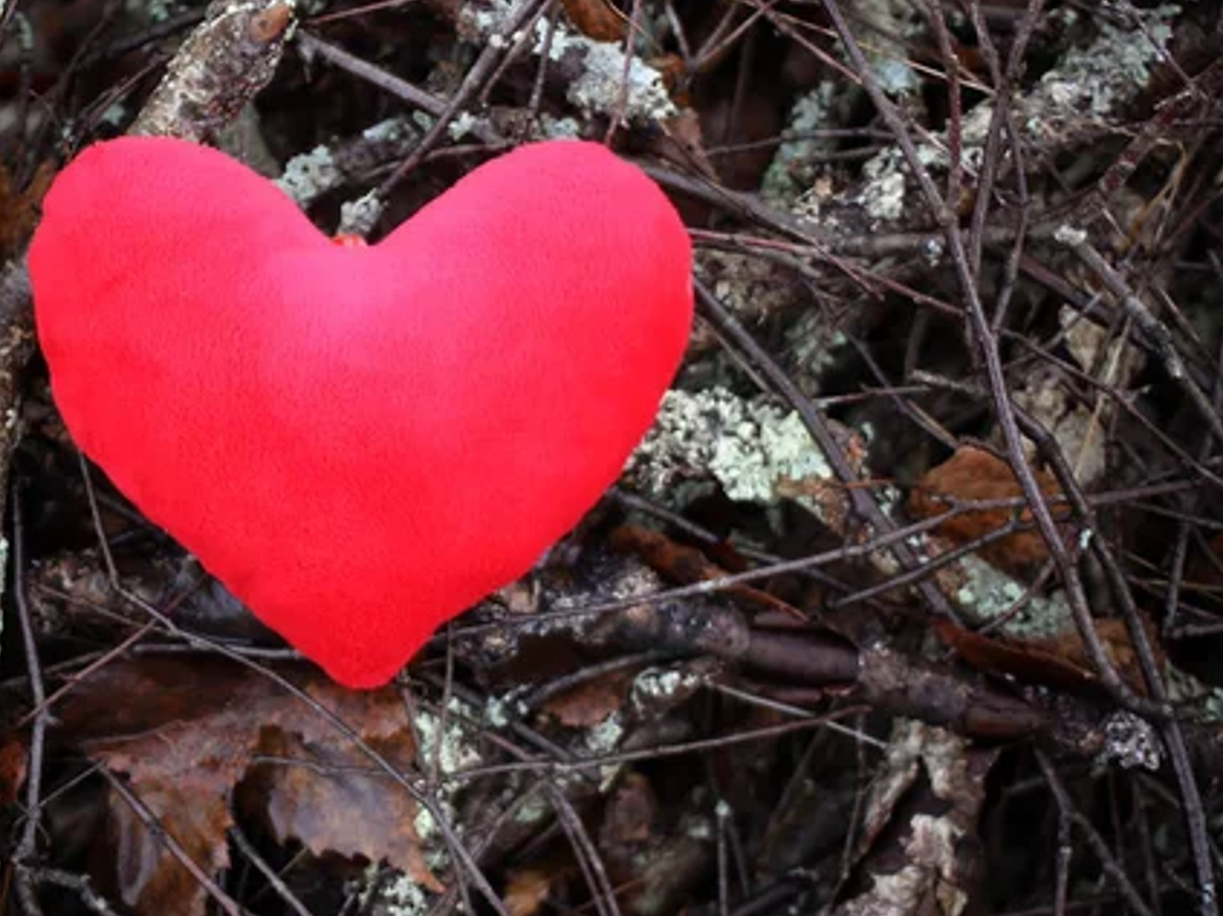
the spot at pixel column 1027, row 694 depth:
30 inches
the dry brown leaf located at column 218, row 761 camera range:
29 inches
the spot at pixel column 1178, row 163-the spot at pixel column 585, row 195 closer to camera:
the spot at pixel column 585, row 195
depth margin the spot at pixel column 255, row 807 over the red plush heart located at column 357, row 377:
5 inches
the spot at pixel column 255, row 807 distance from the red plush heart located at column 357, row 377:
8 inches
